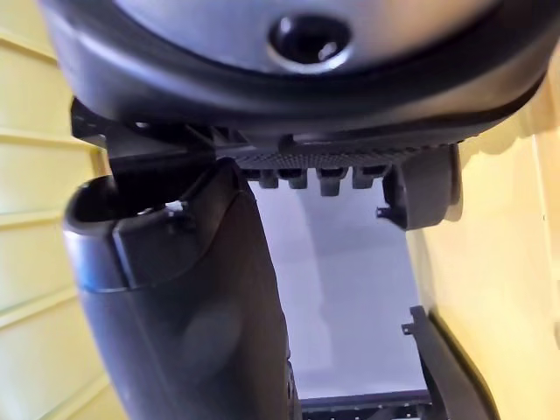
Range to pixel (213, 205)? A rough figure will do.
About 6 centimeters
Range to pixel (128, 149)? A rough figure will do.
About 6 centimeters
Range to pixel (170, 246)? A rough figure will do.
About 5 centimeters
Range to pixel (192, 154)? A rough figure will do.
About 7 centimeters
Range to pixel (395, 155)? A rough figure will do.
About 7 centimeters
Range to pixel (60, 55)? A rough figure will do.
About 5 centimeters
